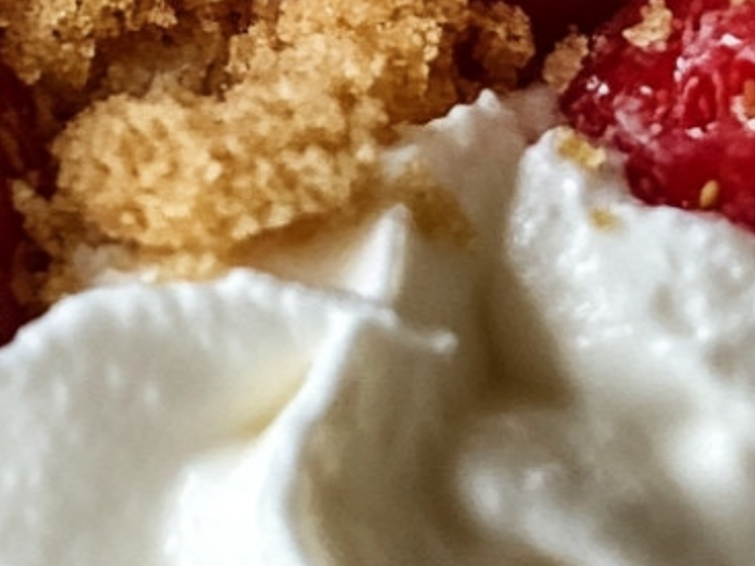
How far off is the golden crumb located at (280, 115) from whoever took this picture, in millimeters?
Depth: 183 mm.

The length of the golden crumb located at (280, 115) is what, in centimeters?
Roughly 2.3 cm.

